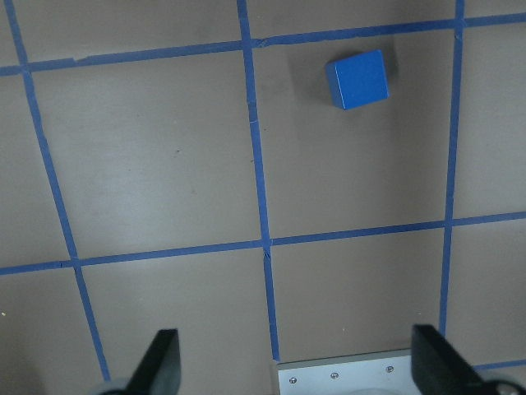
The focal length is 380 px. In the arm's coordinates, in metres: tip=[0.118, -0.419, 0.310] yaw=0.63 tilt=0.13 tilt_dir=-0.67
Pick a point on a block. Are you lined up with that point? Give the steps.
Block: at (357, 77)
Spot straight below the gripper: (265, 183)
Offset right in the image ≈ 0.095 m
Offset up in the image ≈ 0.118 m
Image right, in the arm's axes = (cos(yaw), sin(yaw)) = (cos(0.63), sin(0.63)) = (0.808, 0.589)
Image up, in the arm's axes = (-sin(yaw), cos(yaw)) = (-0.589, 0.808)
Move = offset right × image right + offset up × image up = 0.095 × (0.808, 0.589) + 0.118 × (-0.589, 0.808) = (0.007, 0.151) m
New position = tip + move = (0.118, -0.419) + (0.007, 0.151) = (0.125, -0.268) m
Distance to move = √(0.007² + 0.151²) = 0.151 m
Lined up (within 0.02 m)? 0.151 ≥ 0.02, so no
